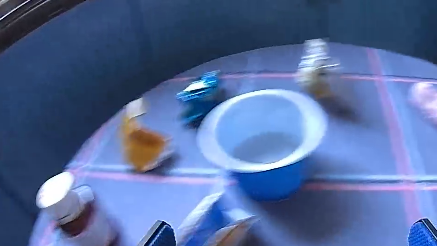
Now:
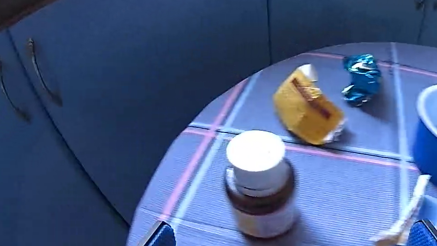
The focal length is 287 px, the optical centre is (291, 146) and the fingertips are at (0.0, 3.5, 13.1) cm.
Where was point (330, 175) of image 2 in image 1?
[144, 199]
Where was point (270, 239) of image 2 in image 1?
out of view
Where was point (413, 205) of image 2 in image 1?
[189, 224]
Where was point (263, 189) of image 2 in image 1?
[64, 218]
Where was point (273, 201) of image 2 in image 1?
[77, 226]
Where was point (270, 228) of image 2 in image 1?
out of view
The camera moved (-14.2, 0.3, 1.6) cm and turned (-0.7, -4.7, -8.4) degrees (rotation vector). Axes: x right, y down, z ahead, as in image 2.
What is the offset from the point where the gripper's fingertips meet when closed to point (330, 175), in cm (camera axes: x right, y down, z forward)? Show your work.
Same point in image 1: (144, 199)
Lens distortion: too large to triangulate
Depth ≈ 22.4 cm
Right of the camera = (x - centre x) * depth / focal length = (330 - 291) * 22.4 / 287 = 3.0 cm
Down from the camera = (y - centre y) * depth / focal length = (175 - 146) * 22.4 / 287 = 2.3 cm
Offset = (right, down, depth) - fingertips = (3.0, 2.3, 22.4) - (0.0, 3.5, 13.1) = (3.0, -1.2, 9.3) cm
Between the fingers? no
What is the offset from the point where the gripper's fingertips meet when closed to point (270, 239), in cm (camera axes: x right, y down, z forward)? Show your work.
Same point in image 1: out of view, so can't triangulate
Depth ≈ 18.6 cm
Right of the camera ≈ -1.4 cm
Down from the camera ≈ 6.3 cm
Offset = (right, down, depth) - fingertips = (-1.4, 6.3, 18.6) - (0.0, 3.5, 13.1) = (-1.4, 2.8, 5.5) cm
Between the fingers? no
